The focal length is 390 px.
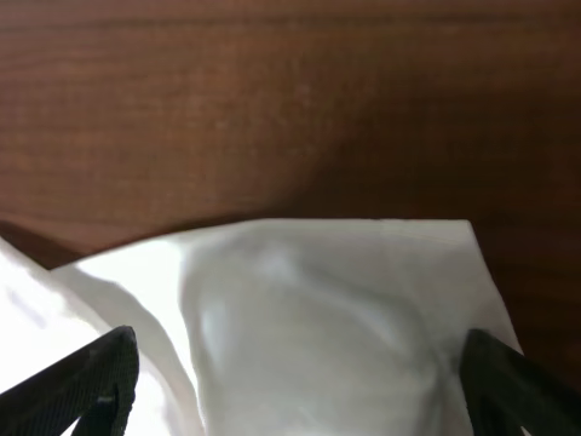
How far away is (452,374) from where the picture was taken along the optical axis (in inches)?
3.78

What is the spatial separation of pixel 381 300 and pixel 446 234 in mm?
23

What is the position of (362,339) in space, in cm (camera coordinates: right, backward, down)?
(1.9, -10.1, 3.1)

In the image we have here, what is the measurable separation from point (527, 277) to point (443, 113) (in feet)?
0.147

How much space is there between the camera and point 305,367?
0.350ft

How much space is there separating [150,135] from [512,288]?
115 mm

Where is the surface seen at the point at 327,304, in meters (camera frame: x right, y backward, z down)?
(0.010, -0.104, 0.023)

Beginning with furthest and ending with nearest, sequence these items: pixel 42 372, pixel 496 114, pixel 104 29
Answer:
pixel 104 29 > pixel 496 114 > pixel 42 372

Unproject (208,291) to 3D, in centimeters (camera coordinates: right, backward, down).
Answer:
(-2.4, -11.6, 2.2)

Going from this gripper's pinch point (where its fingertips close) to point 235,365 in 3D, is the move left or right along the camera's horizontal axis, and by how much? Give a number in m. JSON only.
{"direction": "left", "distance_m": 0.018}

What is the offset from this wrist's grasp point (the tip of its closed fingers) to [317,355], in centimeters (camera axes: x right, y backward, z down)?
(0.5, -1.0, 0.2)

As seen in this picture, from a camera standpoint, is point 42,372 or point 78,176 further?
point 78,176

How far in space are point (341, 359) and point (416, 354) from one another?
19mm

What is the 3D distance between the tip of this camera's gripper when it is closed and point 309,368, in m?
0.013

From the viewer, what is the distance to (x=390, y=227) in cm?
10.2

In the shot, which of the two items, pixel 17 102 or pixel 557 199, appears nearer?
pixel 557 199

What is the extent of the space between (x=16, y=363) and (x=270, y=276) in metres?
0.114

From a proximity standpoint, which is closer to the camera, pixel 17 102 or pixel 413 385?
pixel 413 385

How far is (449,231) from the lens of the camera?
0.320 feet

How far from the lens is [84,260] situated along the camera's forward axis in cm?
13.9

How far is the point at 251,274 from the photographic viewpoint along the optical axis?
0.365 feet

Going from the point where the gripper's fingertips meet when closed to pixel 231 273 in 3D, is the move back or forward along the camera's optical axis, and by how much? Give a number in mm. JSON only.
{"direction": "forward", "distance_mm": 19}

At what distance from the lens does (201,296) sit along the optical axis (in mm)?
117

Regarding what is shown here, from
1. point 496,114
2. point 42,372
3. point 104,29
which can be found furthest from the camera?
point 104,29

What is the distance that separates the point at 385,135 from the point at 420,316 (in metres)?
0.048

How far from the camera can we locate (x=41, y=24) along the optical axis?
14.6 centimetres

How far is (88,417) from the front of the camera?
0.082 metres
